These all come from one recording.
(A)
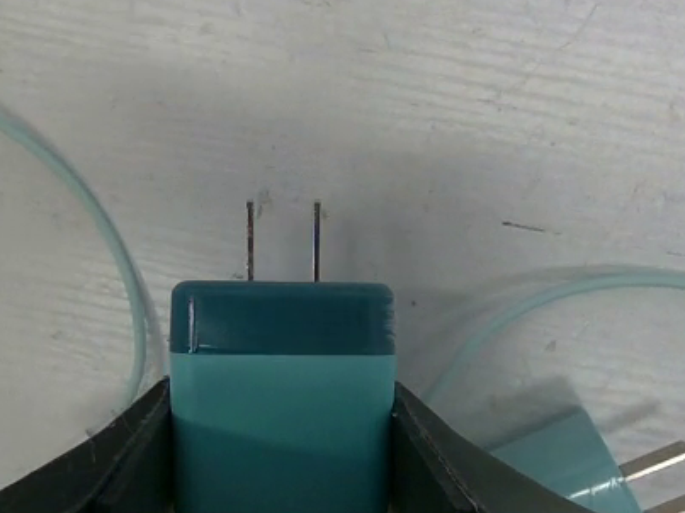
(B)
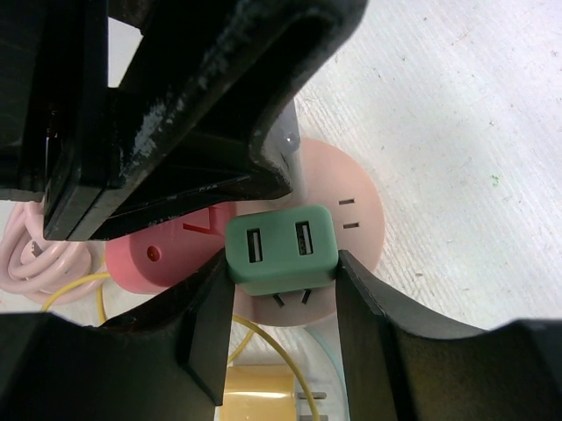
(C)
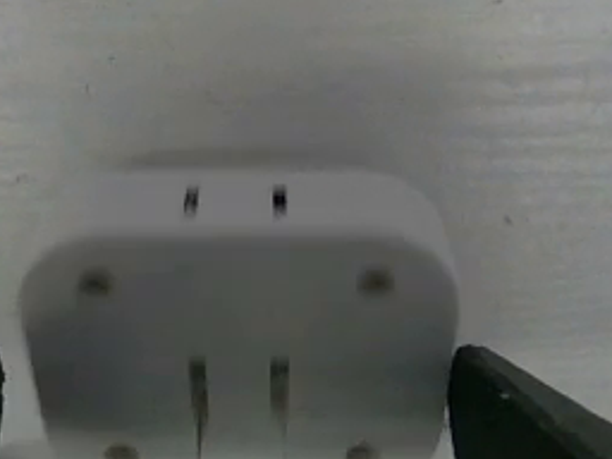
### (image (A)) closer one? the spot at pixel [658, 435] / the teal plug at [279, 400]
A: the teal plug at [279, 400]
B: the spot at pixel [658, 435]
A

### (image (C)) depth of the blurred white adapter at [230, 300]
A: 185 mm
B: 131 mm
B

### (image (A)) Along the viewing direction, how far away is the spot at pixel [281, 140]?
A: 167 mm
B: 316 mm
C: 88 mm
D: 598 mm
A

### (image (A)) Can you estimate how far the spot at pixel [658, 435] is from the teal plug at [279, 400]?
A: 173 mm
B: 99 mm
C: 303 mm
B

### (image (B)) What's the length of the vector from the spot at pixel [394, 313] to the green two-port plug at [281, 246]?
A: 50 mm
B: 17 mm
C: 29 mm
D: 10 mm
A

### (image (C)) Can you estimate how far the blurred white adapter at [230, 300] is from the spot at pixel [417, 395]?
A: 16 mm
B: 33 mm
B

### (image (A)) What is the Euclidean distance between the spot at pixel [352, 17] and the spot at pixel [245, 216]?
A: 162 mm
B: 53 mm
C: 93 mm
B

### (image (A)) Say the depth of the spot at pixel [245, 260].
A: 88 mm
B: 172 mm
B

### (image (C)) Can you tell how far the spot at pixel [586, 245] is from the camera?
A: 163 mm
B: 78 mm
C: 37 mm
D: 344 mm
A

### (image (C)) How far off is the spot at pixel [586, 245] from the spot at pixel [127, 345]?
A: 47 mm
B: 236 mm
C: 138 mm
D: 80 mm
D

